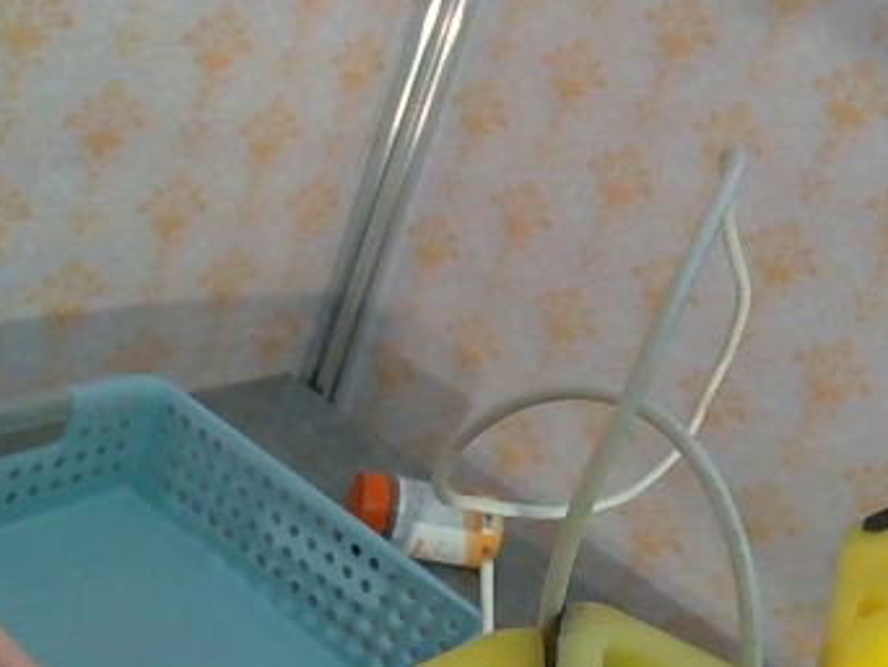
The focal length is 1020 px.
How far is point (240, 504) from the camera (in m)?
0.631
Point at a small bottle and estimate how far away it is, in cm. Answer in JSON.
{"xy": [395, 507], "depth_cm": 69.8}
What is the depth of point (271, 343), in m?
0.899
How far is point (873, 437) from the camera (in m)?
0.731
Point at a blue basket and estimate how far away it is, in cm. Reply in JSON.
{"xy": [206, 600], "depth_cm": 60.7}
